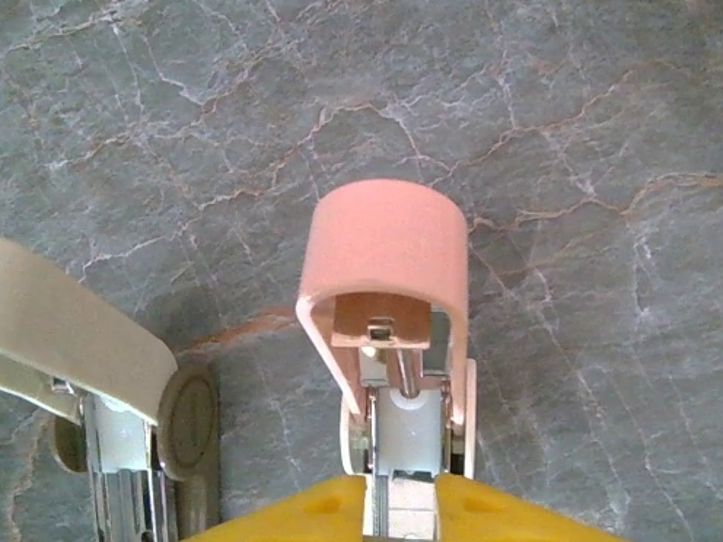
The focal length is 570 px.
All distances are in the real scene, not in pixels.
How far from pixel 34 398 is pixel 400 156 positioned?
92mm

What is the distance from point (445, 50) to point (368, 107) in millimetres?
22

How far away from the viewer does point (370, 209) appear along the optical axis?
0.071 meters

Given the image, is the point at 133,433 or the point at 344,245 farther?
the point at 133,433

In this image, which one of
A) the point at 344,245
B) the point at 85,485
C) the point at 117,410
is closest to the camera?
the point at 344,245

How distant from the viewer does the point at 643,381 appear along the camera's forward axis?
126mm

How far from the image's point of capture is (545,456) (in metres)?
0.131

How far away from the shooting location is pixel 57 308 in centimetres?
9.1

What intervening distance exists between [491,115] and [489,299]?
0.042m

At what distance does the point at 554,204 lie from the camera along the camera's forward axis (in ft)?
0.421

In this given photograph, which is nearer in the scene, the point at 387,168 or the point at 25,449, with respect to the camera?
the point at 387,168

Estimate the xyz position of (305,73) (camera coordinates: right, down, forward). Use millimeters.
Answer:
(-13, -47, 138)

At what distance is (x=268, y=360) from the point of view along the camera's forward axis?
0.466 feet

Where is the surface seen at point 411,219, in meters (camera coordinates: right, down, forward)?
(0.006, -0.006, 0.071)

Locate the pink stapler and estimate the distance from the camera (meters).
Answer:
[379,245], 0.069 meters

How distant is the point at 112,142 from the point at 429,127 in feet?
0.259

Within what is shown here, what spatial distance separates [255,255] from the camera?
142 millimetres

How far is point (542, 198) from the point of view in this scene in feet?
0.422
